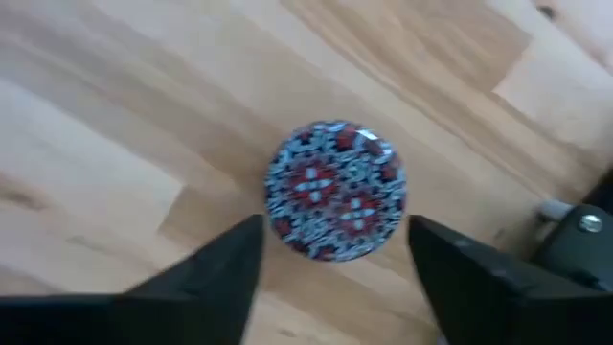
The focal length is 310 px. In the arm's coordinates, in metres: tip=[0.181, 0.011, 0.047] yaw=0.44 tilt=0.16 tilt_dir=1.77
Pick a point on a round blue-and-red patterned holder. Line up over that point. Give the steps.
Round blue-and-red patterned holder: pixel (335, 190)
Spot straight below the gripper: (341, 220)
Offset right in the image ≈ -0.002 m
Offset up in the image ≈ 0.011 m
Image right, in the arm's axes = (cos(yaw), sin(yaw)) = (cos(0.44), sin(0.44)) = (0.905, 0.426)
Image up, in the arm's axes = (-sin(yaw), cos(yaw)) = (-0.426, 0.905)
Move = offset right * image right + offset up * image up = -0.002 * (0.905, 0.426) + 0.011 * (-0.426, 0.905) = (-0.006, 0.009) m
New position = tip + move = (0.181, 0.011) + (-0.006, 0.009) = (0.175, 0.020) m
Length of the move = sqrt((-0.006)^2 + 0.009^2) = 0.011 m
Lined up to begin with (within 0.02 m)? 0.011 < 0.02, so yes
